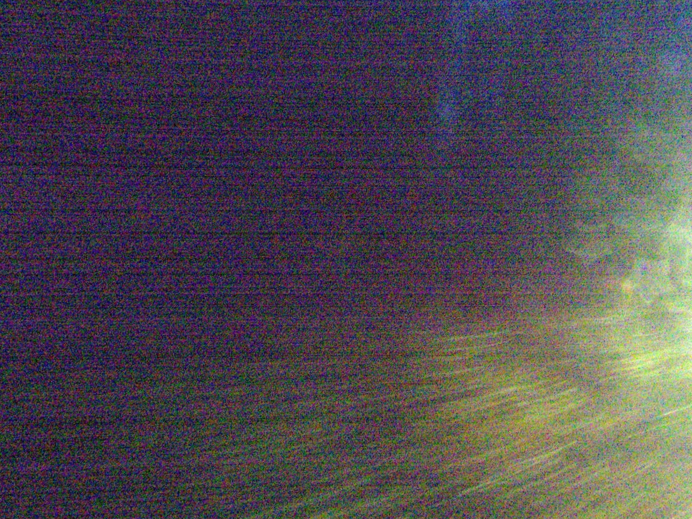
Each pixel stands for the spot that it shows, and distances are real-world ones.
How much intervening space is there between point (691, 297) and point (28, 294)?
7547 mm

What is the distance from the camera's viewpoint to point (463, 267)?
584 centimetres

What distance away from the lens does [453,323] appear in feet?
15.5

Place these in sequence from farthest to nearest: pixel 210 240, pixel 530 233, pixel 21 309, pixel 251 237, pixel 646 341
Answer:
pixel 530 233, pixel 646 341, pixel 251 237, pixel 210 240, pixel 21 309

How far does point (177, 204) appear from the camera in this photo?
19.7 ft

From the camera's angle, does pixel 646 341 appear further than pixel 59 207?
Yes

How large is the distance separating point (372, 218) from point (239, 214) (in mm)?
1833

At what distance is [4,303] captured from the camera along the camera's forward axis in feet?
11.0

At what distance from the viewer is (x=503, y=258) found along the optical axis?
6.51m

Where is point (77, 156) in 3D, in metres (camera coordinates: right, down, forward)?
(-5.82, -2.17, 12.86)

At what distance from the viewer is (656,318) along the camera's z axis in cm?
646

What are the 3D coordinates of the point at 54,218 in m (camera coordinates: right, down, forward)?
(-2.33, -0.32, 4.75)

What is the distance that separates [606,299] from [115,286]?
16.5 ft

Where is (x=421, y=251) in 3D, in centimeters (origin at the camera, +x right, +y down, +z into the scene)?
(80, -8, 602)

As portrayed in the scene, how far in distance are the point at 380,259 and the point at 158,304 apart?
2.27m

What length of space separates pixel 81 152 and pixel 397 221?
876 centimetres

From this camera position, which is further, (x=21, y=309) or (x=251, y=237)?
(x=251, y=237)

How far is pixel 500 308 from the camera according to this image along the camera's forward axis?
5233 millimetres

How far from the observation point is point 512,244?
713 cm

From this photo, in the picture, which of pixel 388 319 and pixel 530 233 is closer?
pixel 388 319

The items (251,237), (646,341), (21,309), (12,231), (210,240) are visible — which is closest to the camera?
(21,309)

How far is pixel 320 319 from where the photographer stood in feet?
13.5

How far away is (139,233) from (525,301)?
3552 millimetres
